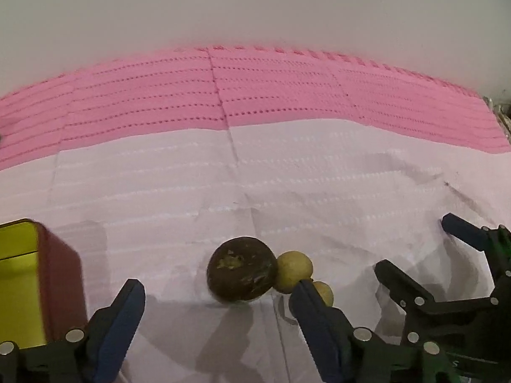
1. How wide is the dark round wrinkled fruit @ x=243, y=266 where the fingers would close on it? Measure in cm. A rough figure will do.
It measures about 4 cm.
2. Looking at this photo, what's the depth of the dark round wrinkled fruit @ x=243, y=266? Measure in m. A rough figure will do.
Approximately 0.14 m.
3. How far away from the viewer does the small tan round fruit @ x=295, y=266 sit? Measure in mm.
Maybe 144 mm.
